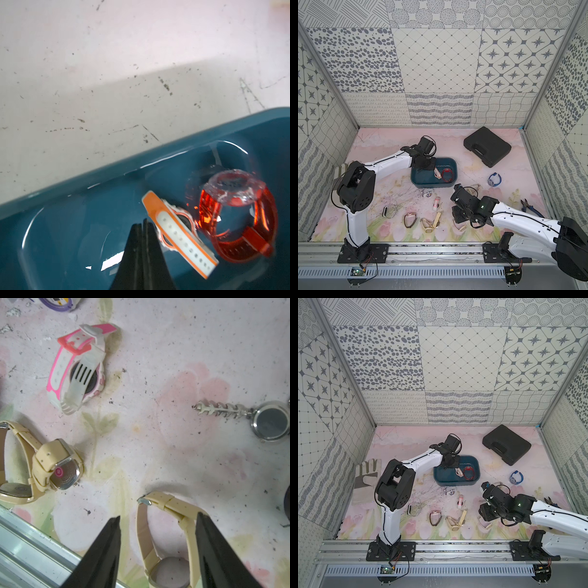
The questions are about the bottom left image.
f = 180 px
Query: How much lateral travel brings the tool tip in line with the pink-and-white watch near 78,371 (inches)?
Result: From here, 2.7 inches left.
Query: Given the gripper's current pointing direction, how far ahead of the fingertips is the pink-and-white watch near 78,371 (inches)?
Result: Approximately 3.7 inches.
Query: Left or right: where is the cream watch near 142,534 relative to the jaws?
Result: Left!
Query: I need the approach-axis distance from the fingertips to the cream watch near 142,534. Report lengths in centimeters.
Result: Approx. 3.7 centimeters.
